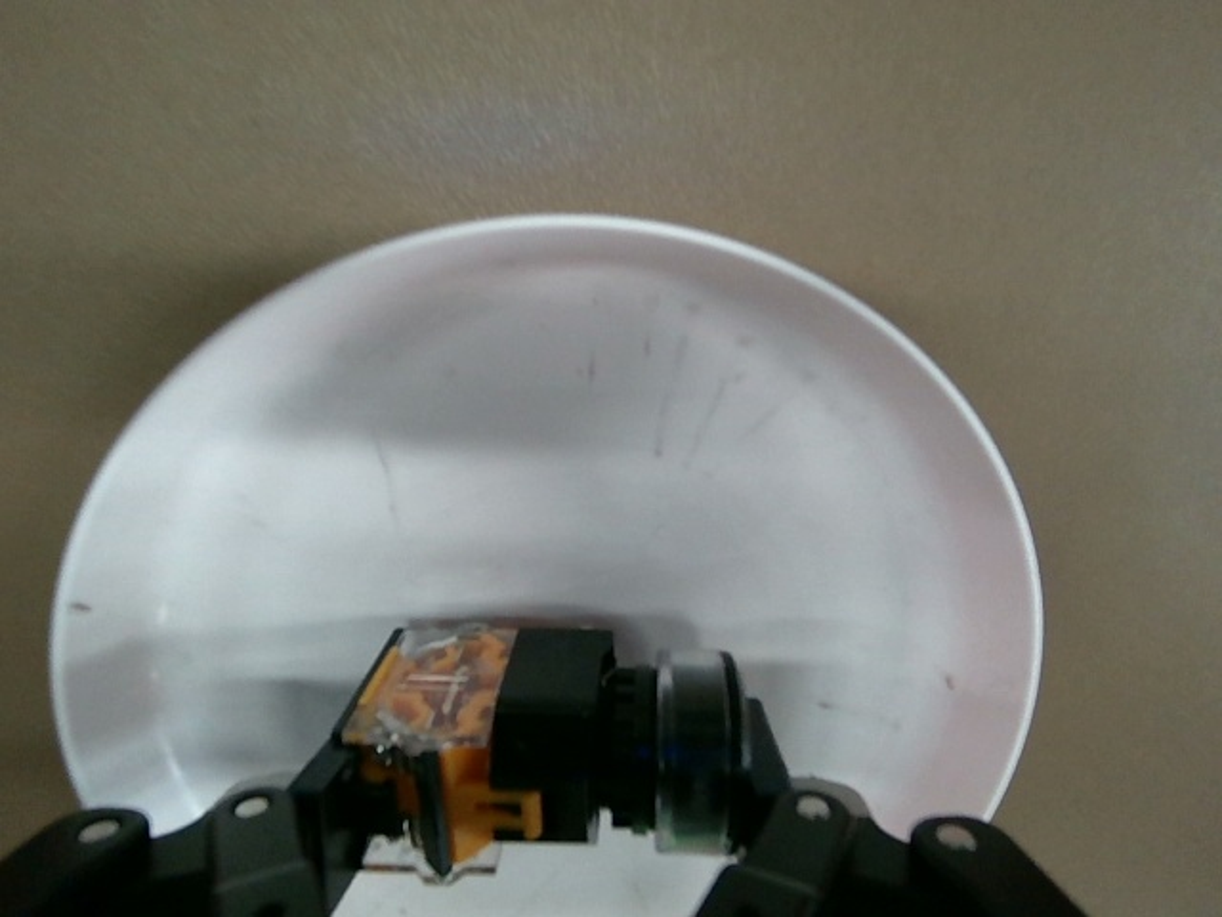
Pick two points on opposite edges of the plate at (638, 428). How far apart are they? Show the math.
Actual size: about 16.5 cm
Edges: (77, 521), (1026, 526)
Size in the image = sqrt((1026 - 77)^2 + (526 - 521)^2) = 949 px
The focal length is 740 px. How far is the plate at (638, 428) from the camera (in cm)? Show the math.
Depth = focal length * actual size / size in the image = 740 * 16.5 / 949 = 12.9 cm
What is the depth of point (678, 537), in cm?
15.1
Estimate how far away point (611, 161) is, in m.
0.130
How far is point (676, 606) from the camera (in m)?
0.155
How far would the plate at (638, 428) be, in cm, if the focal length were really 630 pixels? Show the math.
Depth = focal length * actual size / size in the image = 630 * 16.5 / 949 = 11.0 cm
